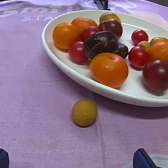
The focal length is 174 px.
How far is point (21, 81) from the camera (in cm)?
20.7
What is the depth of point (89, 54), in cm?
19.2
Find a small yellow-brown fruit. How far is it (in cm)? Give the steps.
Location: (84, 113)
Endpoints: (84, 99), (84, 127)
Size in pixels = 127 - 99 = 28 px
True size ≈ 2.7 cm
Depth = focal length * true size / size in pixels = 174 * 2.7 / 28 = 16.8 cm
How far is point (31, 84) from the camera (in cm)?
20.4
